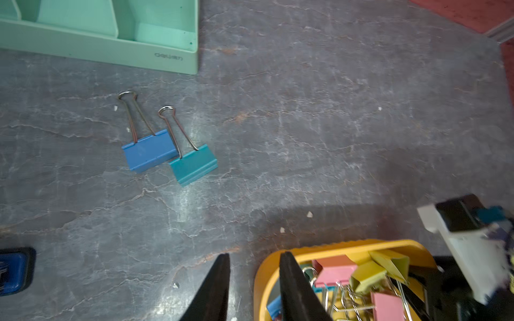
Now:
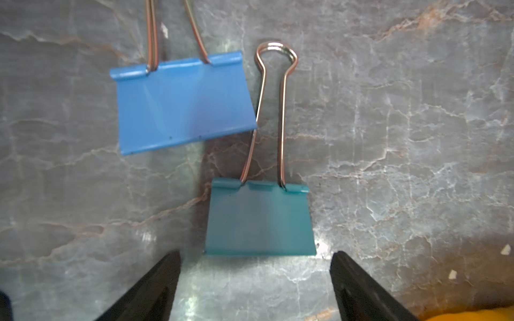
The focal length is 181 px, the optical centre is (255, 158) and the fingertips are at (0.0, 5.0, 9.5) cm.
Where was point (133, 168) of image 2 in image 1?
[109, 183]
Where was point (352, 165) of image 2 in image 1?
[214, 176]
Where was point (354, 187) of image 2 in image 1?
[217, 186]
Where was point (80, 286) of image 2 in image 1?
[74, 243]
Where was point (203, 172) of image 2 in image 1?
[142, 183]
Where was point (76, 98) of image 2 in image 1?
[87, 156]
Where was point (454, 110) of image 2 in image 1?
[260, 149]
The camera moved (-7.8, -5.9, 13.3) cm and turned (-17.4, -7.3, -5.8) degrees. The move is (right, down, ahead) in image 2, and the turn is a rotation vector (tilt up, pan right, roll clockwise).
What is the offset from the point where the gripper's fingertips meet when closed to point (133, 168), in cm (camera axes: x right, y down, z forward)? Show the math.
In image 1: (109, 183)
Lens distortion: small
Corrected for the turn = (109, 183) rotated by (17.4, 7.3, 5.8) degrees = (143, 115)
Disparity in y = 115 − 168 = -53 px
Pixels from centre = 115 − 158 = -43 px
Depth = (focal length × move down − pixels from centre × move ahead) / disparity = (181 × (-5.9) − (-43) × 13.3) / (-53) = (-1067.9 − (-571.9)) / (-53) = -496 / (-53) = 9.4 cm
Right of the camera = (x − centre x) × depth / focal length = (133 − 255) × 9.4 / 181 = -6.3 cm
Down from the camera = (y − centre y) × depth / focal length = (168 − 158) × 9.4 / 181 = 0.5 cm
From the fingertips = (right, down, depth) − fingertips = (-6.3, 0.5, 9.4) − (0.0, 5.0, 9.5) = (-6.3, -4.5, -0.1) cm
Between the fingers? no
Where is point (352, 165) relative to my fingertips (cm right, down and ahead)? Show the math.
In image 1: (214, 176)
Lens distortion: small
Corrected for the turn = (214, 176) rotated by (17.4, 7.3, 5.8) degrees = (238, 118)
Disparity in x = 238 − 352 = -114 px
Pixels from centre = 238 − 255 = -17 px
Depth = (focal length × move right − pixels from centre × move ahead) / disparity = (181 × (-7.8) − (-17) × 13.3) / (-114) = (-1411.8 − (-226.1)) / (-114) = -1185.7 / (-114) = 10.4 cm
Right of the camera = (x − centre x) × depth / focal length = (352 − 255) × 10.4 / 181 = 5.6 cm
Down from the camera = (y − centre y) × depth / focal length = (165 − 158) × 10.4 / 181 = 0.4 cm
From the fingertips = (right, down, depth) − fingertips = (5.6, 0.4, 10.4) − (0.0, 5.0, 9.5) = (5.6, -4.6, 0.9) cm
Between the fingers? no
